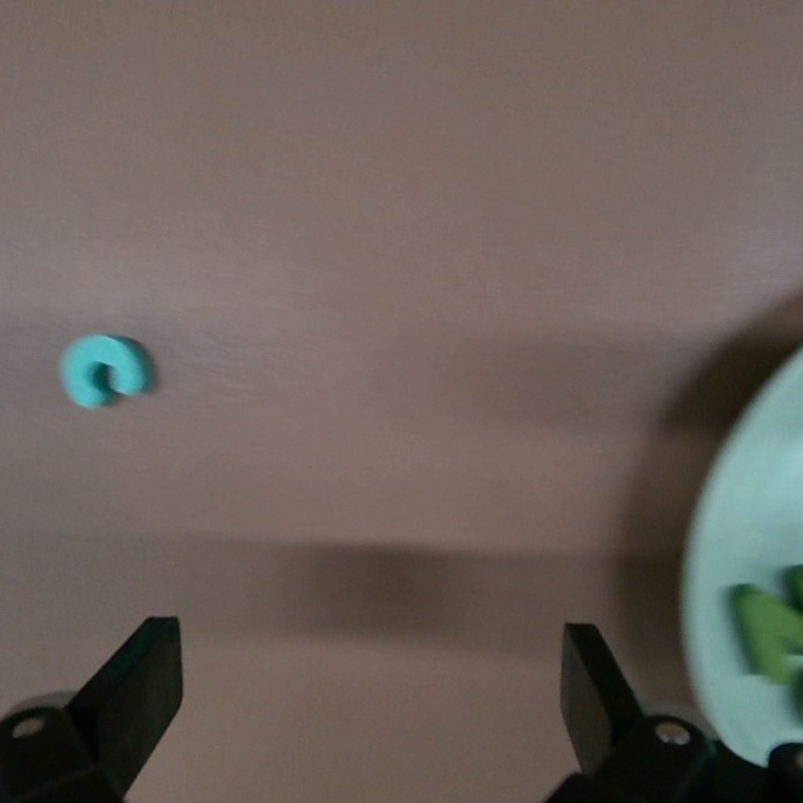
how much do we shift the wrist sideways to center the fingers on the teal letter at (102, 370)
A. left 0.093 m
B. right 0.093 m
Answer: A
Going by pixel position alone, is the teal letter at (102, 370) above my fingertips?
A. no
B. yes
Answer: B
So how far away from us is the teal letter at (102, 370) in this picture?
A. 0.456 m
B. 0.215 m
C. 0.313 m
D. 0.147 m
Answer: B
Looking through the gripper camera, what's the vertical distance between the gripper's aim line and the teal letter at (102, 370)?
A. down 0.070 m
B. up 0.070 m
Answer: B
